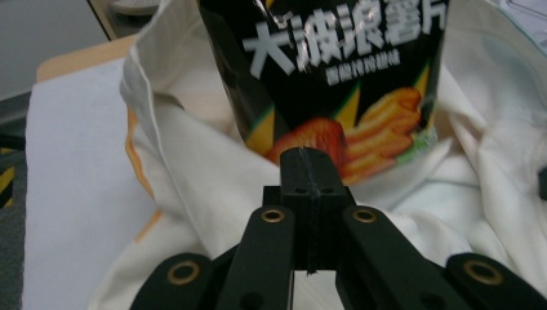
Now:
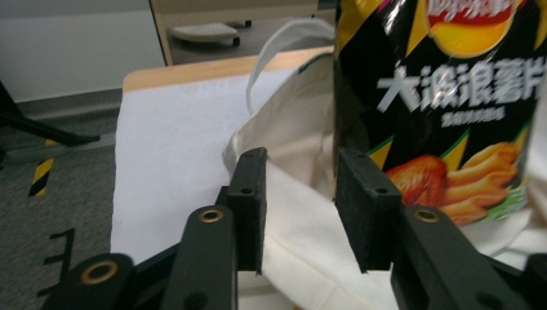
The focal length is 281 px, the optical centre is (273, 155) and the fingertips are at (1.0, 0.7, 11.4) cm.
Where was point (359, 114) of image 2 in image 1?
[238, 82]
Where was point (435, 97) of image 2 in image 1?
[314, 52]
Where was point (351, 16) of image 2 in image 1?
out of view
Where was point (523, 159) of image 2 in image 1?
[429, 98]
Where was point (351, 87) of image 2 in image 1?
[222, 51]
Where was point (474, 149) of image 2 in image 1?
[368, 100]
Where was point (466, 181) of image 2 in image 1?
[366, 136]
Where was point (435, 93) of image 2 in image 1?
[314, 47]
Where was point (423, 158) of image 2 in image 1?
[313, 121]
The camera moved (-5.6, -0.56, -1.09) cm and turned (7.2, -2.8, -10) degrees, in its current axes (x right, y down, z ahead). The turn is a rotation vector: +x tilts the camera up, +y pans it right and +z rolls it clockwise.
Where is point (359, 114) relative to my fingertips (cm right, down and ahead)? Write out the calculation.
Match in image 1: (238, 82)
Lens distortion: small
Corrected for the turn = (238, 82) rotated by (-7.2, 2.8, 10) degrees = (262, 115)
Parallax in x = 262 - 359 = -97 px
Pixels from centre = 262 - 273 = -11 px
Depth = (focal length · move right - pixels from centre · move ahead) / parallax = (281 · (-5.6) - (-11) · (-1.09)) / (-97) = (-1573.6 - 11.99) / (-97) = -1585.59 / (-97) = 16.3 cm
Right of the camera = (x - centre x) · depth / focal length = (359 - 273) · 16.3 / 281 = 5.0 cm
Down from the camera = (y - centre y) · depth / focal length = (114 - 155) · 16.3 / 281 = -2.4 cm
From the fingertips = (right, down, depth) - fingertips = (5.0, -2.4, 16.3) - (1.0, 0.7, 11.4) = (4.0, -3.1, 4.9) cm
Between the fingers? no
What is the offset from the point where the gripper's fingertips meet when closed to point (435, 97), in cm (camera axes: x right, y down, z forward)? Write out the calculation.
Match in image 1: (314, 52)
Lens distortion: small
Corrected for the turn = (314, 52) rotated by (-7.2, 2.8, 10) degrees = (340, 99)
Parallax in x = 340 - 435 = -95 px
Pixels from centre = 340 - 273 = 67 px
Depth = (focal length · move right - pixels from centre · move ahead) / parallax = (281 · (-5.6) - 67 · (-1.09)) / (-95) = (-1573.6 - (-73.03)) / (-95) = -1500.57 / (-95) = 15.8 cm
Right of the camera = (x - centre x) · depth / focal length = (435 - 273) · 15.8 / 281 = 9.1 cm
Down from the camera = (y - centre y) · depth / focal length = (97 - 155) · 15.8 / 281 = -3.3 cm
From the fingertips = (right, down, depth) - fingertips = (9.1, -3.3, 15.8) - (1.0, 0.7, 11.4) = (8.1, -4.0, 4.4) cm
Between the fingers? no
